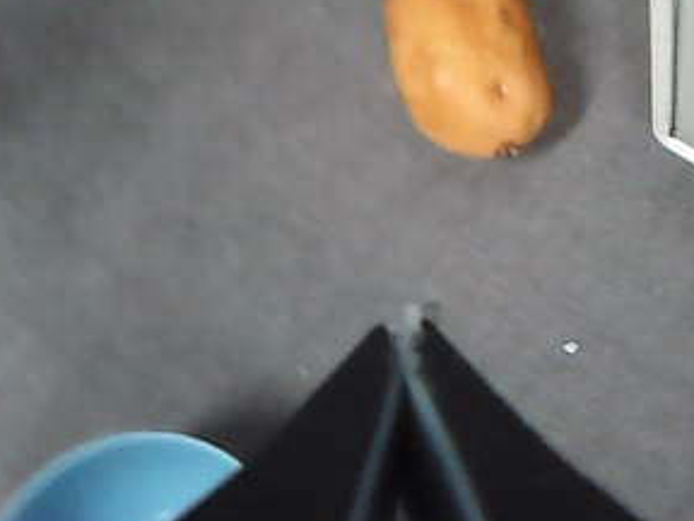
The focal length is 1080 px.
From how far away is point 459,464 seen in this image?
9.6cm

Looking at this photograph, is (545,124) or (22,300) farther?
(22,300)

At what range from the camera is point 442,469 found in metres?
0.10

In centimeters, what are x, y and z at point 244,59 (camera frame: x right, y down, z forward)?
(-4.7, -9.2, 49.4)

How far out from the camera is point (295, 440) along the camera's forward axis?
10.0 cm

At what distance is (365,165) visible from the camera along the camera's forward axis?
46.4cm

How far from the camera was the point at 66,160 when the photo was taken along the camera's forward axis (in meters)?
0.50

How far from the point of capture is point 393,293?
44.4 centimetres

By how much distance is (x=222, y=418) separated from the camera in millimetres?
447

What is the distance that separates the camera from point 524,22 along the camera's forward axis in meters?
0.42

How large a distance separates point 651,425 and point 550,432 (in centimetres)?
3.7

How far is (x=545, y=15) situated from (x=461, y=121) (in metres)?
0.08

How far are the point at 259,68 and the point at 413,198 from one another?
9.9 centimetres

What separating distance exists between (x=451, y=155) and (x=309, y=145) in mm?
63

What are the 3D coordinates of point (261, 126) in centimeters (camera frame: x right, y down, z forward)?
(-3.8, -5.9, 48.2)

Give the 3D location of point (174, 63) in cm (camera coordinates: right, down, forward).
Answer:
(-8.0, -9.1, 50.2)

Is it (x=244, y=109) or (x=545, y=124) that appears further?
(x=244, y=109)

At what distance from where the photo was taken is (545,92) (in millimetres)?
420

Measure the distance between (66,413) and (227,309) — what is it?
0.254 feet

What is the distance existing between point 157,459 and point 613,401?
0.17 metres
